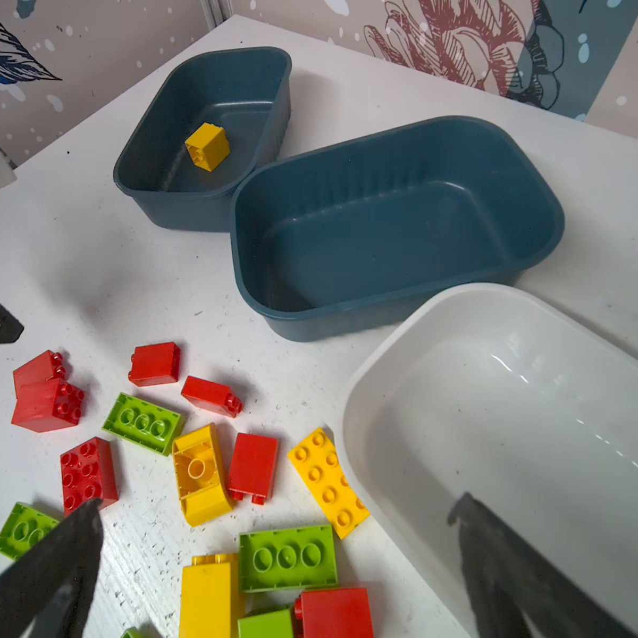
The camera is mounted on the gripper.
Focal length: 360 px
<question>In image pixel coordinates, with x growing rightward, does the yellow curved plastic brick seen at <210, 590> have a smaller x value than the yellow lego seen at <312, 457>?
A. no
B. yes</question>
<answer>B</answer>
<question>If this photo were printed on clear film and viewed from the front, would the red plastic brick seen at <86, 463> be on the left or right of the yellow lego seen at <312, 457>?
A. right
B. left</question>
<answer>B</answer>
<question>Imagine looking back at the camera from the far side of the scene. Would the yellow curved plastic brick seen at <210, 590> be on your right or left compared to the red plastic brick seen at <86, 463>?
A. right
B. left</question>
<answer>B</answer>
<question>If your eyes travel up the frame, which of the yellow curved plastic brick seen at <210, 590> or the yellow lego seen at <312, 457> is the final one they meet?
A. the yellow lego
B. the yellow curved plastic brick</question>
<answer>A</answer>
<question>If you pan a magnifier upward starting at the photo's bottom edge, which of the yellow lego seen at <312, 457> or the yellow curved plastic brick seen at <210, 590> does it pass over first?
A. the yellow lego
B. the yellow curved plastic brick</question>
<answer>B</answer>
